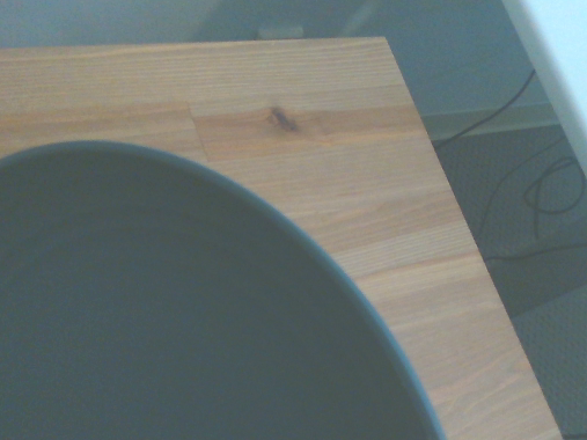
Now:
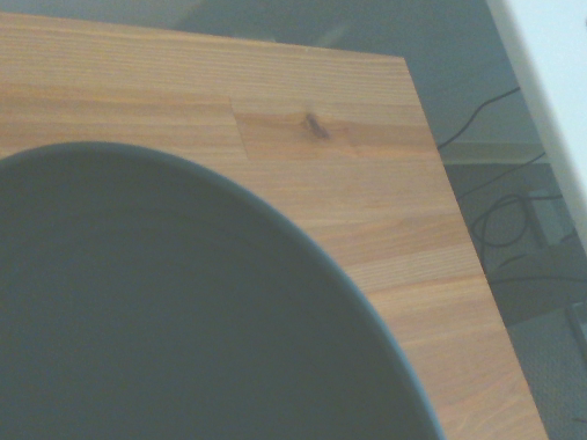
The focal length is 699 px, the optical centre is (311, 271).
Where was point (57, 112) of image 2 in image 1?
[7, 138]
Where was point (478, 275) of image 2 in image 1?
[471, 252]
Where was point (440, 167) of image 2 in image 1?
[427, 145]
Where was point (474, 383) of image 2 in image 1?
[464, 365]
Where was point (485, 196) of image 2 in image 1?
[559, 159]
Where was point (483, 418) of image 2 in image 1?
[474, 400]
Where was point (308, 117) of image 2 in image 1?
[274, 111]
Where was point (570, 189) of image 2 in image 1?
[584, 152]
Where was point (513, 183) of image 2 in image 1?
out of view
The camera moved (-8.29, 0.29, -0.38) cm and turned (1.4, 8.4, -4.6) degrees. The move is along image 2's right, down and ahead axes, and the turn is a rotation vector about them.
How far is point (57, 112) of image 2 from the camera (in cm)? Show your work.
In image 1: (7, 138)
Lens distortion: small
Without the rotation = (7, 138) rotated by (-1.4, -8.4, 4.6) degrees = (-110, 116)
Disparity in x = -110 - 57 = -167 px
Pixels from centre = -110 - 311 = -421 px
Depth = (focal length * move right - pixels from centre * move ahead) / disparity = (699 * (-8.29) - (-421) * (-0.38)) / (-167) = (-5794.71 - 159.98) / (-167) = -5954.69 / (-167) = 35.7 cm
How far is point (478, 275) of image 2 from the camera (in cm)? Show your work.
In image 1: (471, 252)
Lens distortion: small
Without the rotation = (471, 252) rotated by (-1.4, -8.4, 4.6) degrees = (366, 278)
Disparity in x = 366 - 478 = -112 px
Pixels from centre = 366 - 311 = 55 px
Depth = (focal length * move right - pixels from centre * move ahead) / disparity = (699 * (-8.29) - 55 * (-0.38)) / (-112) = (-5794.71 - (-20.9)) / (-112) = -5773.81 / (-112) = 51.6 cm
